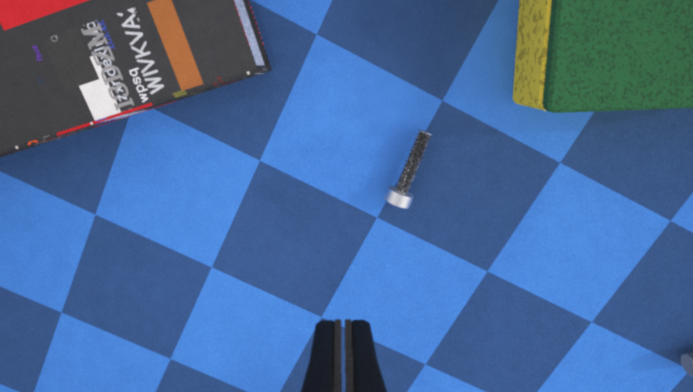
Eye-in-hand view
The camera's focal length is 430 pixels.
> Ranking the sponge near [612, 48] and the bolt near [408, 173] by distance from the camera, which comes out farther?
The more distant is the bolt.
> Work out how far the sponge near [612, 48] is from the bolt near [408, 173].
That's roughly 8.0 centimetres.
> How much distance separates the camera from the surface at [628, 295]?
19.7 centimetres, roughly.
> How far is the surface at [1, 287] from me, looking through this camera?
Roughly 20.5 centimetres.
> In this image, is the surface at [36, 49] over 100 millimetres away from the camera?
yes
